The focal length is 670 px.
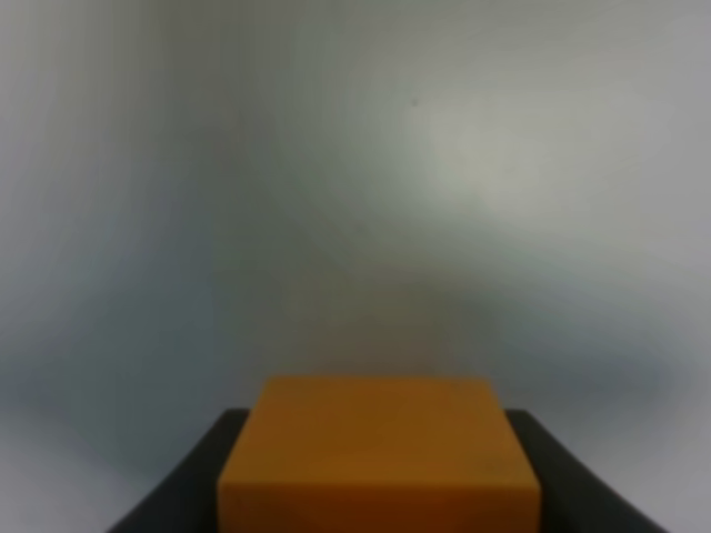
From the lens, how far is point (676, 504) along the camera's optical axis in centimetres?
15.7

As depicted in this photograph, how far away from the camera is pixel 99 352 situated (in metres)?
0.149

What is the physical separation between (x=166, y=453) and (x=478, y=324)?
0.077m

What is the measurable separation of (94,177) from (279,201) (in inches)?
1.47

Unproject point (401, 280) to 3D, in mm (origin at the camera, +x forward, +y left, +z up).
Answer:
(142, -10, -4)

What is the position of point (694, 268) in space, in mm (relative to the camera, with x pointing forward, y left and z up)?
(140, -70, -1)

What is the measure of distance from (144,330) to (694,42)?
12.4 cm

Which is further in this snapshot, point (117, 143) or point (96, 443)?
point (96, 443)

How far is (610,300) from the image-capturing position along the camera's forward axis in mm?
142

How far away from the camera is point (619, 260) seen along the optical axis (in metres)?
0.139

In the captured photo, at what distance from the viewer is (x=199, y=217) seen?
0.456ft

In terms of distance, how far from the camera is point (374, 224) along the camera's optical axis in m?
0.139

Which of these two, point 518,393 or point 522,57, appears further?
point 518,393

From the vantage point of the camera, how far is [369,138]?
13.3 centimetres

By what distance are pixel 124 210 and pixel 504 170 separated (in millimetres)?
77

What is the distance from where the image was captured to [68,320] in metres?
0.147
